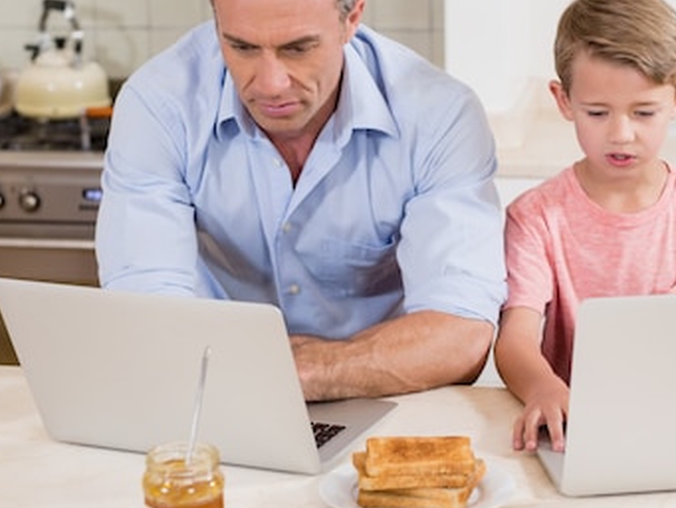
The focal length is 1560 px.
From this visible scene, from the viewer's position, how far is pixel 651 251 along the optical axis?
219 cm

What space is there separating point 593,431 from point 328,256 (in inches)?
33.6

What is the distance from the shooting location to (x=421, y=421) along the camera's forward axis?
1.92m

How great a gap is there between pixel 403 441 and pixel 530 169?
1747 millimetres

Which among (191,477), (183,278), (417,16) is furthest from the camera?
(417,16)

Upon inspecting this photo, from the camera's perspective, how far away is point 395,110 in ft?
7.58

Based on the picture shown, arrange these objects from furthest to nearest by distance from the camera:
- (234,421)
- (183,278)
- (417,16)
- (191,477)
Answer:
(417,16)
(183,278)
(234,421)
(191,477)

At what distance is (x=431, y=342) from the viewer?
81.4 inches

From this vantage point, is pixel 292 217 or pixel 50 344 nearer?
pixel 50 344

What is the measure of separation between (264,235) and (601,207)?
1.72 ft

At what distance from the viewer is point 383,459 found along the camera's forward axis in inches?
63.9

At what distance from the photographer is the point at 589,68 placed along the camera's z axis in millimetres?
2081

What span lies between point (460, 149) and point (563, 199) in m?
0.17

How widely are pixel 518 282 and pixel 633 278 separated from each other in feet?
0.57

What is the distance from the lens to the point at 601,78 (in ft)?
6.81

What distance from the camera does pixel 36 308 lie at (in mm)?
1763

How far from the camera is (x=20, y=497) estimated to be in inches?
67.7

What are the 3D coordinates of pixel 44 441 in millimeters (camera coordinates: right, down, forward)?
(-347, 222, 1875)

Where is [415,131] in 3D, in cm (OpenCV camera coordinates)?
(11, -18, 229)

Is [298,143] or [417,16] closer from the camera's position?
[298,143]

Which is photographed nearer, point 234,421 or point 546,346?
point 234,421

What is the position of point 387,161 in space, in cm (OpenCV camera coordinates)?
(7, -14, 232)

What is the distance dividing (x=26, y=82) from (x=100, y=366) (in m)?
2.25
